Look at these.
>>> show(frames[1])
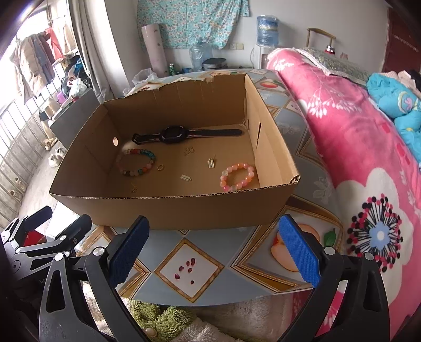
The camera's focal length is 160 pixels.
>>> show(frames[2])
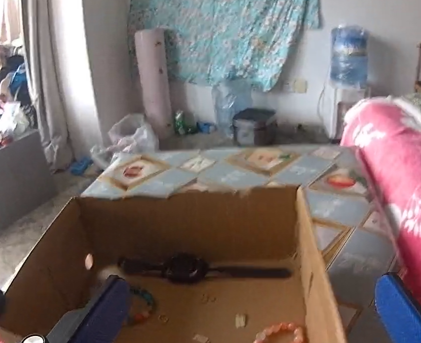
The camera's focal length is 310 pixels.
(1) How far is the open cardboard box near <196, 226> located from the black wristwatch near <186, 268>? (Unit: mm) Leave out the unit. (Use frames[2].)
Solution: 59
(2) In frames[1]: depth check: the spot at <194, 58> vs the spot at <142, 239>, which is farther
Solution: spot at <194, 58>
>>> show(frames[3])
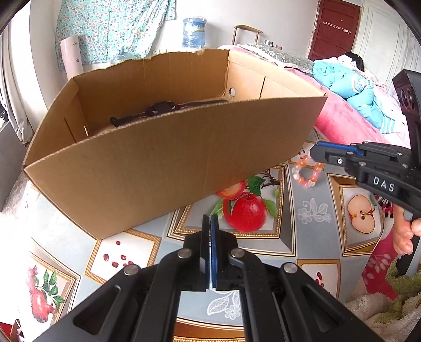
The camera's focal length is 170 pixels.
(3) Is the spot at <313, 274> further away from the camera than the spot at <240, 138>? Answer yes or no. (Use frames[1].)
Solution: No
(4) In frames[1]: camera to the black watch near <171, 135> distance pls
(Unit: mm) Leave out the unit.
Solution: 318
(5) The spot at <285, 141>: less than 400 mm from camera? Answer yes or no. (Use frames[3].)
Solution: Yes
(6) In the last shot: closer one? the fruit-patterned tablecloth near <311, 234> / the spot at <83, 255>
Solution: spot at <83, 255>
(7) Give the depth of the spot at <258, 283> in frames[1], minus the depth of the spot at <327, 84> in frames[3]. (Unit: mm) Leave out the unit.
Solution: -468
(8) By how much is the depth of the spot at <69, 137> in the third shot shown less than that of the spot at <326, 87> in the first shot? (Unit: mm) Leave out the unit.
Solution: 245
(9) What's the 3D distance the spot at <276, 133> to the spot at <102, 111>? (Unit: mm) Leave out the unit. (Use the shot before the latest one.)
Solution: 1210
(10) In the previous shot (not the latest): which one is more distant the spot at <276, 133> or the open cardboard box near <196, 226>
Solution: spot at <276, 133>
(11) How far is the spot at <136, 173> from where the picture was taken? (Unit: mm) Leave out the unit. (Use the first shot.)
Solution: 282
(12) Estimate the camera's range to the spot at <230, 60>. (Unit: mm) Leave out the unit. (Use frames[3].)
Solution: 288
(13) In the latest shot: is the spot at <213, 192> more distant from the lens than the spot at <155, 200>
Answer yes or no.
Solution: Yes
